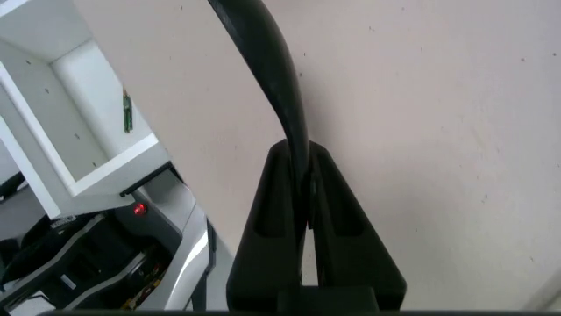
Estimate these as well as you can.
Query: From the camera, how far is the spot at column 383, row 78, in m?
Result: About 0.169 m.
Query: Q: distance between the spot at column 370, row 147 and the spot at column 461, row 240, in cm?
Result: About 7.7 cm.
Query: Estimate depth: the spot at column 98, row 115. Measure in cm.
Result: About 57.5 cm.
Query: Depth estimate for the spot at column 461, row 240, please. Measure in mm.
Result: About 166 mm.
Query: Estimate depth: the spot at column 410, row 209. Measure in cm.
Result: About 16.6 cm.
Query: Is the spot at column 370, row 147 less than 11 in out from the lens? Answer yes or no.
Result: Yes.
